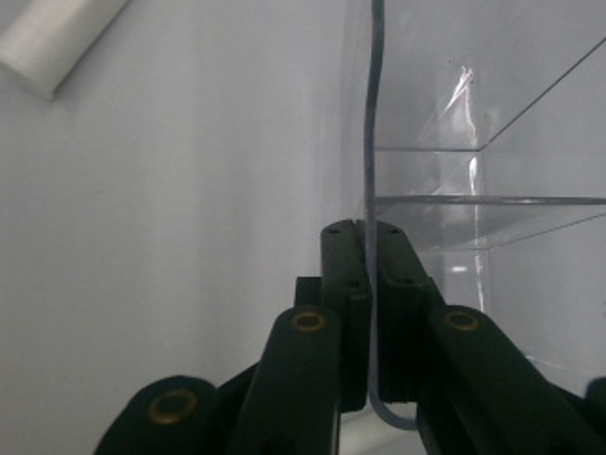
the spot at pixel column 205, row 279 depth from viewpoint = 180 millimetres
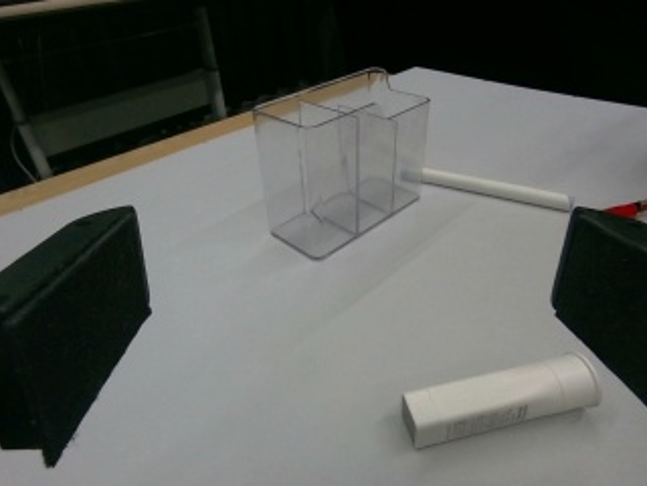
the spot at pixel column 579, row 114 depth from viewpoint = 520 millimetres
